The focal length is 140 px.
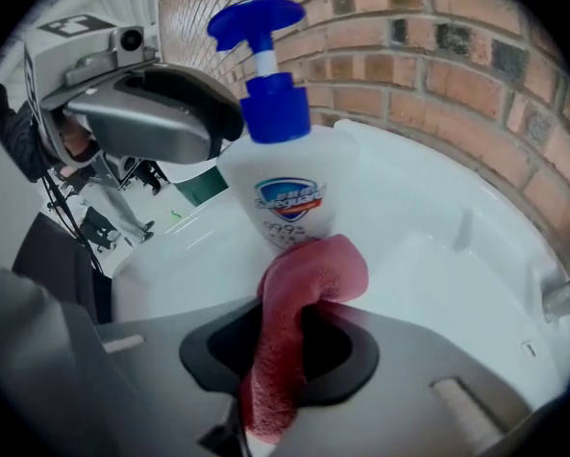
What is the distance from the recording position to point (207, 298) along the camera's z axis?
0.134 m

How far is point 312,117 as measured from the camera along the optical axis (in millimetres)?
312

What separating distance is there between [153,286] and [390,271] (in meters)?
0.282

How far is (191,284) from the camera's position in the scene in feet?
0.470

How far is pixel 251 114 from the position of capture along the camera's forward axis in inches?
1.99

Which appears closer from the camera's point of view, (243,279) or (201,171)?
(243,279)

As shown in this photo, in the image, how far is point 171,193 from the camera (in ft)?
6.108

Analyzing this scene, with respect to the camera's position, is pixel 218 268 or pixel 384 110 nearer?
pixel 218 268

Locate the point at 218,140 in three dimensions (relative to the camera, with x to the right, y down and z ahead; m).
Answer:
(-0.034, -0.046, 0.065)

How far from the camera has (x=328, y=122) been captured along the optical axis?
289mm

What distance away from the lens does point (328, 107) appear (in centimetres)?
26.0

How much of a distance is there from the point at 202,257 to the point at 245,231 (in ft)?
0.207

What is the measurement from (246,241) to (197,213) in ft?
0.295

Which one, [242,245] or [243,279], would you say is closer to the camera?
[243,279]

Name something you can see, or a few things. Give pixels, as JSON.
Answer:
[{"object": "bottle", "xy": [287, 190]}, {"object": "cloth", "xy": [291, 312]}]

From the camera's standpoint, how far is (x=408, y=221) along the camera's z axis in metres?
0.148

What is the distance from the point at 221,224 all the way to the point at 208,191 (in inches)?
44.41

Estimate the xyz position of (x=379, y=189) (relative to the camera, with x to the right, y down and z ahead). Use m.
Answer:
(0.137, -0.057, 0.187)
